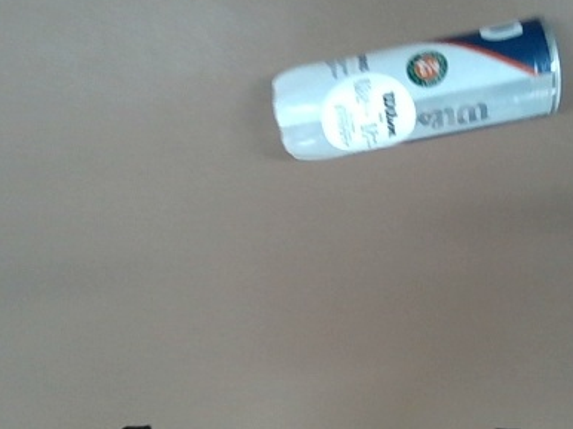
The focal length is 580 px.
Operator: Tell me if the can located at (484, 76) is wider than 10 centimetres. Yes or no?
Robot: no
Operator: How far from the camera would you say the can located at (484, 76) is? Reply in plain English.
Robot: The can located at (484, 76) is at a depth of 41.5 centimetres.
